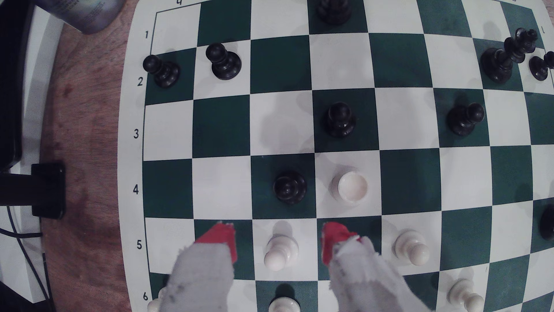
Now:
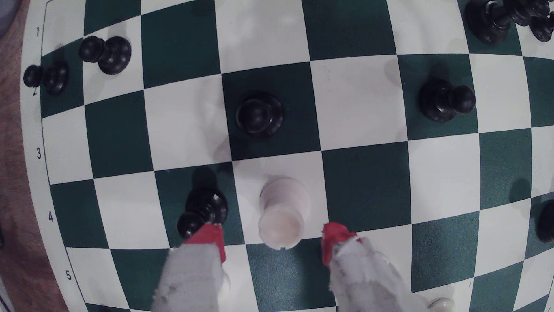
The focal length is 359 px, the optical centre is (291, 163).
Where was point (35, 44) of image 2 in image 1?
[144, 44]
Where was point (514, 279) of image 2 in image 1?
[522, 269]
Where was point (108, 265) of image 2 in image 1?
[186, 236]
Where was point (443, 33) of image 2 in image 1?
[465, 74]
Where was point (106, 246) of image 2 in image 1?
[191, 217]
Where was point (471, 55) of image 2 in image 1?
[484, 90]
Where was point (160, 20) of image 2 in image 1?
[267, 46]
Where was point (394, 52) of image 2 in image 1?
[431, 86]
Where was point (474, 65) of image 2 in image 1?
[486, 97]
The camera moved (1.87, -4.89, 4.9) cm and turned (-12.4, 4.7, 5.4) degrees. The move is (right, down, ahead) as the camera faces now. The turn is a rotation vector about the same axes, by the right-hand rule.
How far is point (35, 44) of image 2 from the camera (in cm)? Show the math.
Same point in image 1: (144, 44)
Lens distortion: too large to triangulate
Depth: about 14.2 cm
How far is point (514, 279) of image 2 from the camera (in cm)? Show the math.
Same point in image 1: (522, 269)
Lens distortion: too large to triangulate
Depth: about 15.3 cm
